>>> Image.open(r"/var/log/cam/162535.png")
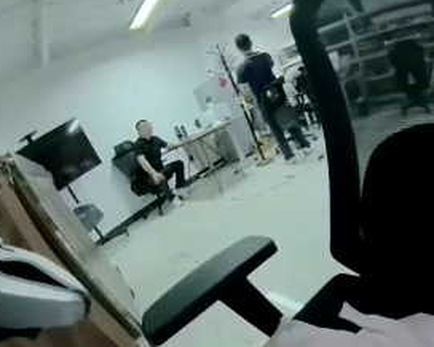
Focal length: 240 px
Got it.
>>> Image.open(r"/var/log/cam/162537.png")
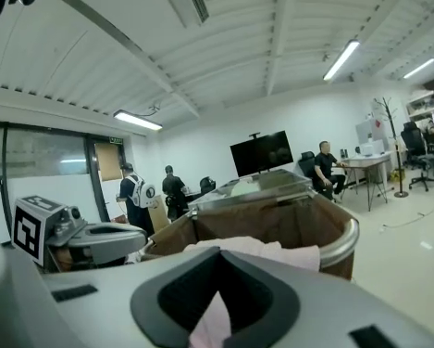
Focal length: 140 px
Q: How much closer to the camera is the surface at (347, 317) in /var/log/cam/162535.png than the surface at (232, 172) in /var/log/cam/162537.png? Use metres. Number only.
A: 2.99
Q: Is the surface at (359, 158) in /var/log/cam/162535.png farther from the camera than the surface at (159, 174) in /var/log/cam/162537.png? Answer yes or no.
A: no
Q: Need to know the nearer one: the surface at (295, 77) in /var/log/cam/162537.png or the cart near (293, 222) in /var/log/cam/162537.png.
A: cart near (293, 222) in /var/log/cam/162537.png
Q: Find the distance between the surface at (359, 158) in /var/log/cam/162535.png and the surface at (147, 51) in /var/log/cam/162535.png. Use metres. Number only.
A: 4.48
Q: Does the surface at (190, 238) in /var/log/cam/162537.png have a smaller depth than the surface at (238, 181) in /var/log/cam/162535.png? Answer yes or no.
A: yes
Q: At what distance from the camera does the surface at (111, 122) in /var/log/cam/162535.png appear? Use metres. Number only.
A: 3.74
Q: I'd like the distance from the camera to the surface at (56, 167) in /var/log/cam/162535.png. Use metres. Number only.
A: 2.95
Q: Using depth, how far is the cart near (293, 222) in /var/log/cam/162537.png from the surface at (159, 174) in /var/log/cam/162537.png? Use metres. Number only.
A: 3.75
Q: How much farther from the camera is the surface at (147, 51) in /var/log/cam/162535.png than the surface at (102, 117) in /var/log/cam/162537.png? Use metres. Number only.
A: 1.82
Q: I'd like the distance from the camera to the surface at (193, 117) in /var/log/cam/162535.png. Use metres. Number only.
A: 4.52
